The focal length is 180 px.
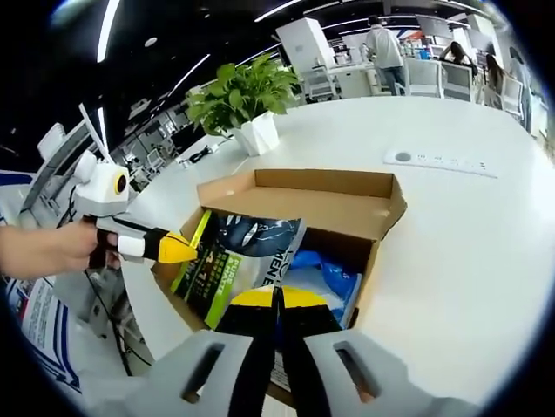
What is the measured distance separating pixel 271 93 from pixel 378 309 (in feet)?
1.996

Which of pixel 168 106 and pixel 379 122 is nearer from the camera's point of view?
pixel 379 122

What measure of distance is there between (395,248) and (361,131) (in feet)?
1.313

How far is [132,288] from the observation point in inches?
14.61

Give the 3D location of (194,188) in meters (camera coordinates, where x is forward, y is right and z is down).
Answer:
(0.655, -0.318, -0.075)

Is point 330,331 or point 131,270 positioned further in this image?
point 131,270

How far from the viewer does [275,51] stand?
4.145 metres

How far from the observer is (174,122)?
17.067ft

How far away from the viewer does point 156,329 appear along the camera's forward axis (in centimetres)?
25.0

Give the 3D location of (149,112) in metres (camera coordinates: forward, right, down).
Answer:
(4.540, -4.417, -3.262)

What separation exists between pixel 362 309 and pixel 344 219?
11.1 cm

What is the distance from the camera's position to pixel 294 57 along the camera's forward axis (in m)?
3.956

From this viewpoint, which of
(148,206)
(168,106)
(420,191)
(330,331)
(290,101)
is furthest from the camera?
(168,106)

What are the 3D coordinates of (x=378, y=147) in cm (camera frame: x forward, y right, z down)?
(38.3, 24.7, -14.7)

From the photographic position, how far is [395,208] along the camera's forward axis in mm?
166

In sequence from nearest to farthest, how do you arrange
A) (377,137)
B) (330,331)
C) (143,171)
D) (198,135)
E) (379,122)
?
(330,331) → (377,137) → (379,122) → (198,135) → (143,171)

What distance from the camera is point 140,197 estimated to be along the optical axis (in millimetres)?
1080

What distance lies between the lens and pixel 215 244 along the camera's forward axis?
18.9 centimetres

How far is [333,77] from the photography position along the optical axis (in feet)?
7.626

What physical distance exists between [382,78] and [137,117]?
685.8 cm

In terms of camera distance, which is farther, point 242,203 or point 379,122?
point 379,122

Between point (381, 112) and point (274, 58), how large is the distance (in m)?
5.828

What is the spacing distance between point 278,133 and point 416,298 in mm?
718
